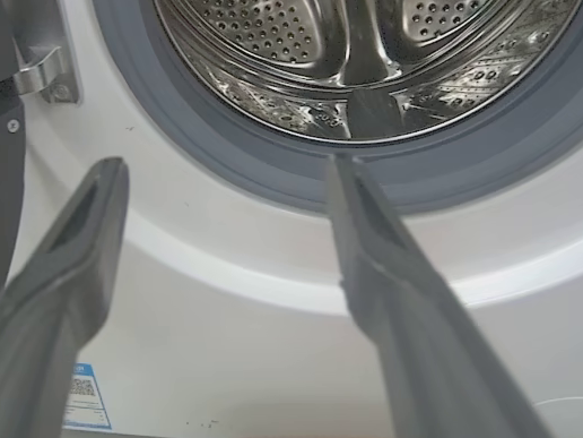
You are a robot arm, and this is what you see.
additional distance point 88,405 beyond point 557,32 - 174 millimeters.
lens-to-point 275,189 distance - 409 millimeters.
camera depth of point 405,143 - 456 millimeters.
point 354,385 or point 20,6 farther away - Point 354,385.
